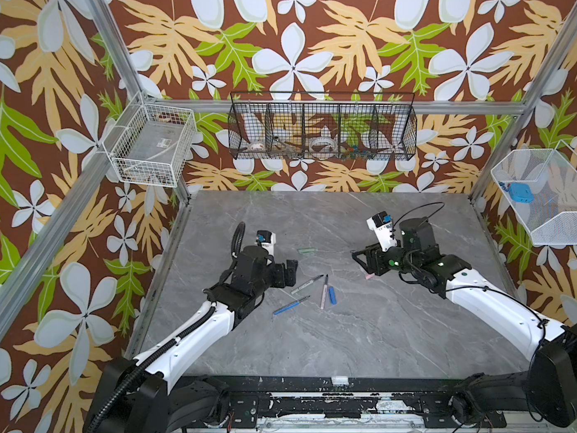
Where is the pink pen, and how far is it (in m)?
(324, 301), 0.940 m
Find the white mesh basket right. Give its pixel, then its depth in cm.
(553, 191), 84.9 cm
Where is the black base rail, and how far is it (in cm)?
(256, 402), 76.7 cm
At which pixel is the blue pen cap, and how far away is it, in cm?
(331, 291), 96.3 cm
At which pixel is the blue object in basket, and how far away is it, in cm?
(519, 192), 87.0 cm
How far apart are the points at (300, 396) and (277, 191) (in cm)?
75.5
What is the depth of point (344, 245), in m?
1.083
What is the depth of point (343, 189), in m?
1.249
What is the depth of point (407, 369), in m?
0.824
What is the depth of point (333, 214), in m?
1.180
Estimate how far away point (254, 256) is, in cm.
64.3
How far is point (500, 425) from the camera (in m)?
0.734
